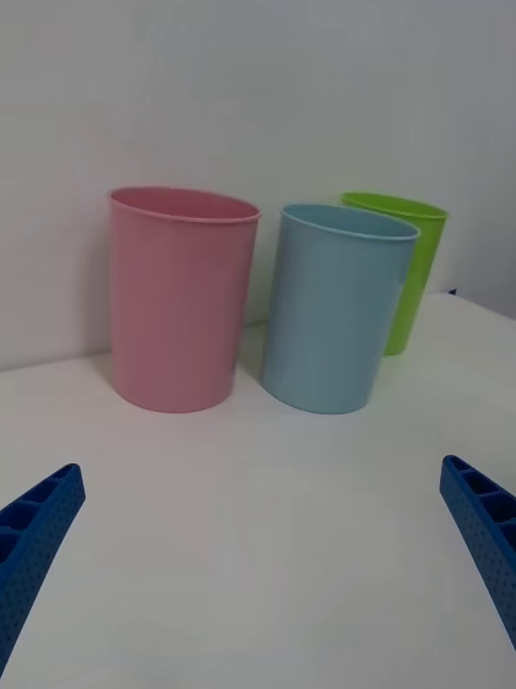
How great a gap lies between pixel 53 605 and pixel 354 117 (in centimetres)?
67.3

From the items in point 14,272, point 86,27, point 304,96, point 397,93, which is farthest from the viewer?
point 397,93

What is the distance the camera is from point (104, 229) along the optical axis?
54.7 centimetres

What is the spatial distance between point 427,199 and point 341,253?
0.49m

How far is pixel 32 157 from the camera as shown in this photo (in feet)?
1.56

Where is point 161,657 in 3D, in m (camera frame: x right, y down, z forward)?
(-0.059, 0.190, 0.294)

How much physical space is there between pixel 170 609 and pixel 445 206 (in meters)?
0.85

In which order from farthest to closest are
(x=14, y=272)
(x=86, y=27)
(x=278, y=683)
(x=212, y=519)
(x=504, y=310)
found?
(x=504, y=310)
(x=14, y=272)
(x=86, y=27)
(x=212, y=519)
(x=278, y=683)

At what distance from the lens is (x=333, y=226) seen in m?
0.62

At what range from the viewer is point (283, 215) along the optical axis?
1.666ft

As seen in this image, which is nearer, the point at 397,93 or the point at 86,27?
the point at 86,27

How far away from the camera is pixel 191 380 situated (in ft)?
1.66

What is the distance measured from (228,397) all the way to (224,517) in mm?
183

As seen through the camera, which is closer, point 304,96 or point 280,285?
point 280,285

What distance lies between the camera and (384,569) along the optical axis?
0.37m

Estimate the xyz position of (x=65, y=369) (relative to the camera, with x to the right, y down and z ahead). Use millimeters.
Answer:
(-226, 29, 570)

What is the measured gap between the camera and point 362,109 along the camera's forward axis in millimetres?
682

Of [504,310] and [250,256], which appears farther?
[504,310]

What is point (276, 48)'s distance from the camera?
1.858 ft

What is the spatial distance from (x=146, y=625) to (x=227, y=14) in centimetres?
58.0

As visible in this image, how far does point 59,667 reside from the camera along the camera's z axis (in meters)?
0.28

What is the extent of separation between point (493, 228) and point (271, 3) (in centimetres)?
72.8

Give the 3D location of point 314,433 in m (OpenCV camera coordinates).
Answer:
(0.061, 0.095, 0.519)
